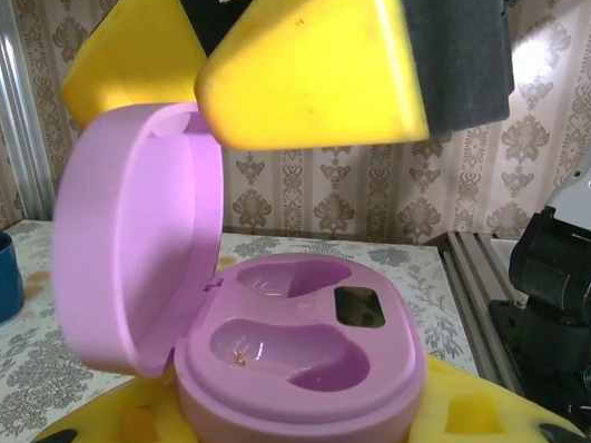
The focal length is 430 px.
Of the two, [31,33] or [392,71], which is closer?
[392,71]

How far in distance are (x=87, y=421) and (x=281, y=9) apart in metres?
0.069

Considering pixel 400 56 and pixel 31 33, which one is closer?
pixel 400 56

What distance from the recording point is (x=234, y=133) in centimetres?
7.6

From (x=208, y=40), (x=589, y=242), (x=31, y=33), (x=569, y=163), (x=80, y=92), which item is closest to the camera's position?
(x=80, y=92)

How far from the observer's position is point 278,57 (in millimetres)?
69

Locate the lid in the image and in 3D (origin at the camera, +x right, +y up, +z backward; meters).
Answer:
(134, 235), at (-0.024, -0.002, -0.065)

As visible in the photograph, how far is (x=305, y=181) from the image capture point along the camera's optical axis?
0.716 meters

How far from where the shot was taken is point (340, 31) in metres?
0.067

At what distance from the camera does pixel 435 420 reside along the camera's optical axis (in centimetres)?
6.1

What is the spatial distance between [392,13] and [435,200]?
666 millimetres

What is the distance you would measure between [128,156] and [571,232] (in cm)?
39.1

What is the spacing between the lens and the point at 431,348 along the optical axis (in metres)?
0.447

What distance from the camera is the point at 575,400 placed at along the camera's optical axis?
1.211 feet

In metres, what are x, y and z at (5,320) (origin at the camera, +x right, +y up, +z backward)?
(-0.328, -0.111, -0.488)

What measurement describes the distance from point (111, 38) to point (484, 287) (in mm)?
530

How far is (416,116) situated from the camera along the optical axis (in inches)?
2.95

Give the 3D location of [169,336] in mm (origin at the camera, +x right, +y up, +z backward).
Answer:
(-20, -18, -69)
